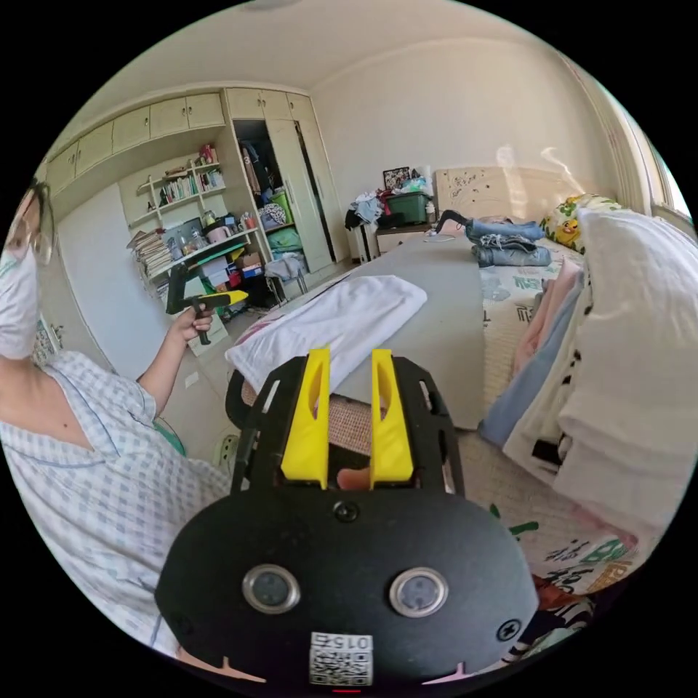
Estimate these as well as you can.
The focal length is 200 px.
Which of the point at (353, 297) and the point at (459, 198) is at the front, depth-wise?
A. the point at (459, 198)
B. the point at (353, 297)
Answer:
B. the point at (353, 297)
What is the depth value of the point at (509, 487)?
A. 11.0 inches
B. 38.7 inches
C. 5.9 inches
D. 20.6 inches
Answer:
C. 5.9 inches
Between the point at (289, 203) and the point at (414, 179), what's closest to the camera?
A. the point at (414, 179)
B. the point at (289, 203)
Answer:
A. the point at (414, 179)
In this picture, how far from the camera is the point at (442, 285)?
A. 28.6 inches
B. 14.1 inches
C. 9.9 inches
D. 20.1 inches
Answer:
D. 20.1 inches
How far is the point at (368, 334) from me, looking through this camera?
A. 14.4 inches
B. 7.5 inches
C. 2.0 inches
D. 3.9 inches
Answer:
A. 14.4 inches
